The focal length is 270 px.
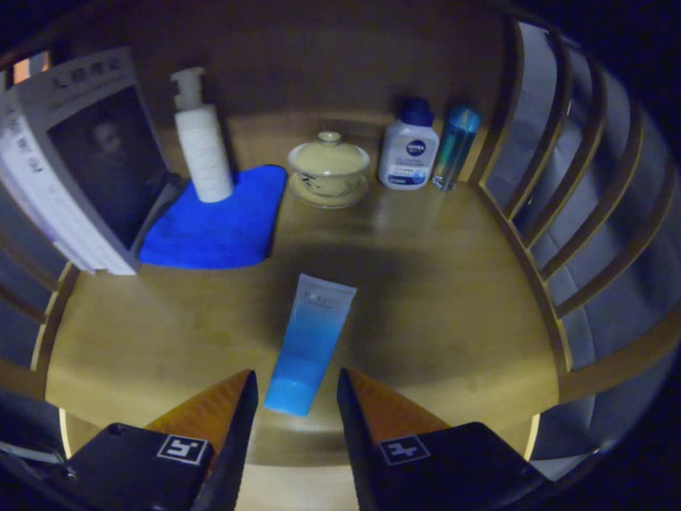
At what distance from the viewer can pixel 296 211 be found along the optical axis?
0.928 feet

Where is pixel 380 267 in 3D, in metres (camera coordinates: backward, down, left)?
(-0.242, 0.012, -0.037)

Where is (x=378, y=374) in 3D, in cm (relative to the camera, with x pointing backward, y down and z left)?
(-17.5, 9.9, -3.1)

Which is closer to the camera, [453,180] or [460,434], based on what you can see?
[460,434]

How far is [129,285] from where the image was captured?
0.665ft

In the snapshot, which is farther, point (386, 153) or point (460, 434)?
point (386, 153)

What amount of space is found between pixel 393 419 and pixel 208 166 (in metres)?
0.292

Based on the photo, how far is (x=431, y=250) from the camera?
0.260 metres

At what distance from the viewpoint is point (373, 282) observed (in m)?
0.229

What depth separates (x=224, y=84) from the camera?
20.3cm

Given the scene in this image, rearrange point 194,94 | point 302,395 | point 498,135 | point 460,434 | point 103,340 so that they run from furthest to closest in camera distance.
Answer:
1. point 498,135
2. point 194,94
3. point 103,340
4. point 302,395
5. point 460,434

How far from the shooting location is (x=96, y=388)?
12.5 cm

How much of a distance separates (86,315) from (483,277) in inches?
16.25

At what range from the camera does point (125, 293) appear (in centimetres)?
19.6

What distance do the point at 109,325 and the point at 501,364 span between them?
0.362 meters

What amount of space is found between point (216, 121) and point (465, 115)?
10.67 inches

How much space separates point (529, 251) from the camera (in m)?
0.248

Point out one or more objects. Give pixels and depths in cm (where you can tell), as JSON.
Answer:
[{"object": "book", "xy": [77, 161]}, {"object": "lidded cup", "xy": [329, 165], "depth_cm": 24.0}, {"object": "countertop", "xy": [429, 297], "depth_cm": 22.3}, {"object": "tube", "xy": [309, 343]}, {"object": "blue cloth", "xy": [214, 227], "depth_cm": 24.0}, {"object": "slim blue bottle", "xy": [455, 146], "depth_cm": 28.3}]
